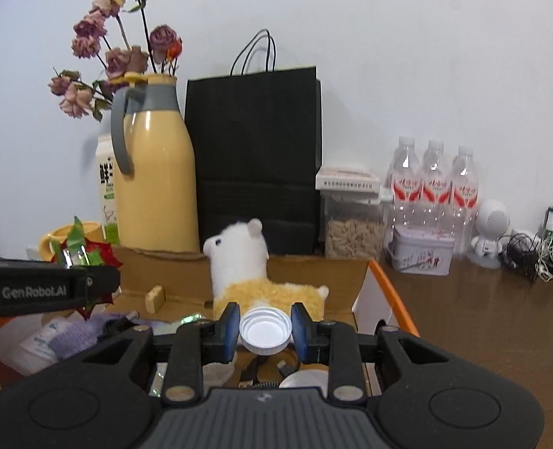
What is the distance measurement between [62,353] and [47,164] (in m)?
0.944

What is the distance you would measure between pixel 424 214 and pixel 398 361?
49.2 centimetres

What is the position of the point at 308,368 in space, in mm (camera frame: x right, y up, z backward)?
(30, -129, -235)

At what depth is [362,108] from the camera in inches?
20.48

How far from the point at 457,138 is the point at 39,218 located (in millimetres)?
1360

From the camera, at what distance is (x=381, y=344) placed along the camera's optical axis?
0.084 meters

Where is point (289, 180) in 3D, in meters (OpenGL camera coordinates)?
(0.022, 0.074, -0.472)

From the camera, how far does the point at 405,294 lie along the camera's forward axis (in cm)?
36.9

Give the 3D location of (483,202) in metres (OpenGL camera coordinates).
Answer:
(0.420, 0.052, -0.469)

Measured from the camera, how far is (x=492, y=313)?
0.302 meters

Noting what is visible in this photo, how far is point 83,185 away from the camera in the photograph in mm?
736

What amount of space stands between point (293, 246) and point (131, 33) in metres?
0.704

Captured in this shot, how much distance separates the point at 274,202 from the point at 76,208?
2.305ft

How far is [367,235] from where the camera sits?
44.7cm

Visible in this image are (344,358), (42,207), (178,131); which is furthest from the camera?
(42,207)

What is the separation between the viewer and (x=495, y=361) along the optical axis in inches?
8.29

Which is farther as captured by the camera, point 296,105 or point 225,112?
point 225,112

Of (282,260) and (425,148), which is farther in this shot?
(425,148)

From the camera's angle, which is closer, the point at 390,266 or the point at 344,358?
the point at 344,358

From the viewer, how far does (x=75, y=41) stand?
1.315 ft

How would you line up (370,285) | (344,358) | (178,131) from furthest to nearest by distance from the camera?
(178,131) > (370,285) > (344,358)

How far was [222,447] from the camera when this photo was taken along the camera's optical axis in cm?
3.8

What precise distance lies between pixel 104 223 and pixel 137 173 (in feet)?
0.701
